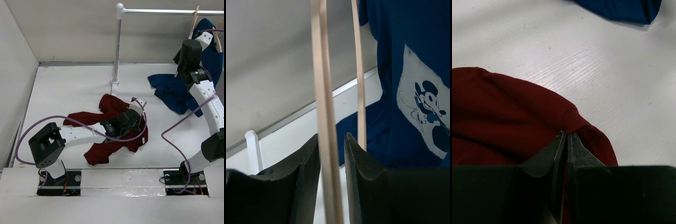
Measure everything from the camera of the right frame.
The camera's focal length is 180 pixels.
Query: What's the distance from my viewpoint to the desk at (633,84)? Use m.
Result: 0.312 m from the camera.
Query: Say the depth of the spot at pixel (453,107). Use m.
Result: The spot at pixel (453,107) sits about 0.215 m away.
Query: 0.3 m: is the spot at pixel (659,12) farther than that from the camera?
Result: yes
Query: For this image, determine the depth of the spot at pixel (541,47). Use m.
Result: Looks like 0.308 m.
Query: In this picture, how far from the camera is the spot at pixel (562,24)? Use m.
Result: 0.323 m.
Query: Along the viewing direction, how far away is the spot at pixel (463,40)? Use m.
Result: Its depth is about 0.295 m.
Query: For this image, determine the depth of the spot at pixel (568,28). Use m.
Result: Around 0.322 m.
